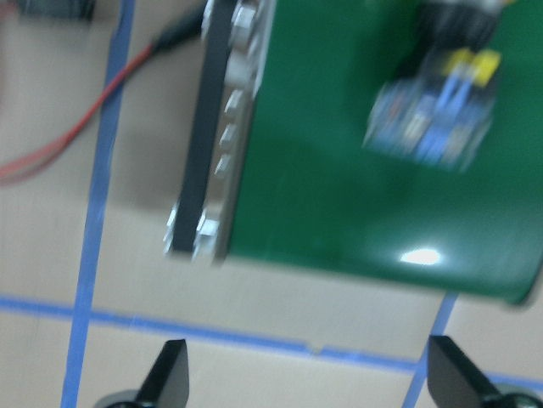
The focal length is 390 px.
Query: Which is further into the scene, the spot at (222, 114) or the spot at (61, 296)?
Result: The spot at (61, 296).
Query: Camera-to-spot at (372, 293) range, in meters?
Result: 0.270 m.
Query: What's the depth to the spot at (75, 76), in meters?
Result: 0.217 m.
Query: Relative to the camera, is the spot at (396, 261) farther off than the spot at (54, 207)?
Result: No.
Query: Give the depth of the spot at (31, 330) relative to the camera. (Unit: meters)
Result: 0.250 m.
